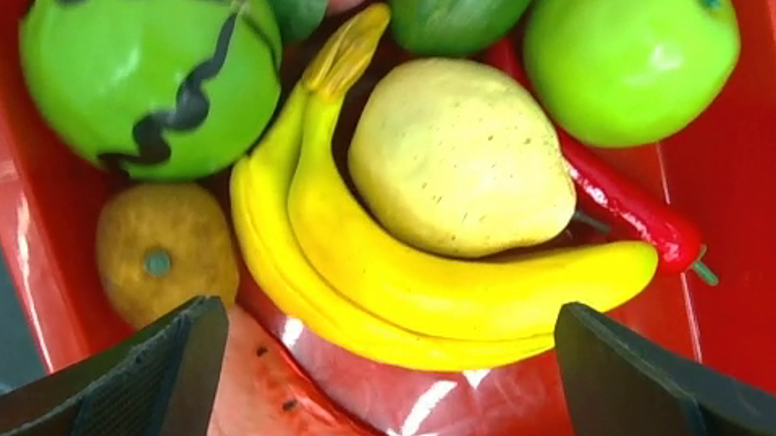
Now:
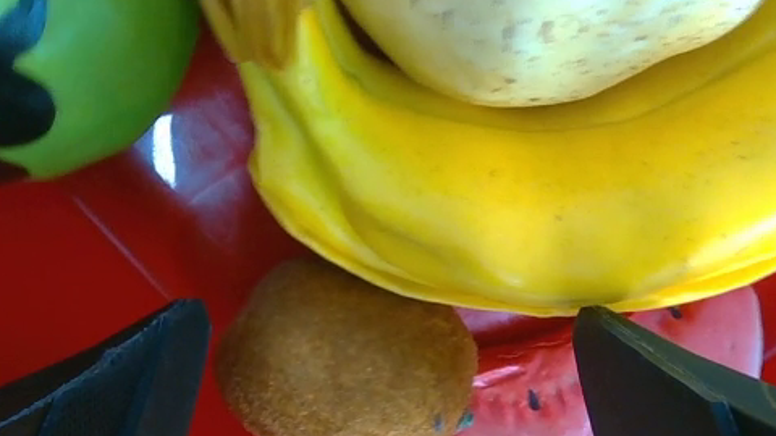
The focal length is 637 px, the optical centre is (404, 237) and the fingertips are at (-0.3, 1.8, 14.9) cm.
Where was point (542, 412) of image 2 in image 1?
out of view
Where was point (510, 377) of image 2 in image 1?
[323, 419]
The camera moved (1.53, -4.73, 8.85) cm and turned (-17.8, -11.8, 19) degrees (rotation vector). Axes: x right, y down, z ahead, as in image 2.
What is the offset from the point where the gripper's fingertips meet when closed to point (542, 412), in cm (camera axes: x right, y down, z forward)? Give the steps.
Match in image 1: out of view, so can't triangulate
Depth by eye ~ 19.4 cm
Right of the camera = (x - centre x) * depth / focal length = (542 - 404) * 19.4 / 637 = 4.2 cm
Down from the camera = (y - centre y) * depth / focal length = (412 - 237) * 19.4 / 637 = 5.3 cm
Offset = (right, down, depth) - fingertips = (4.2, 5.3, 19.4) - (-0.3, 1.8, 14.9) = (4.5, 3.5, 4.5) cm
Between the fingers? no
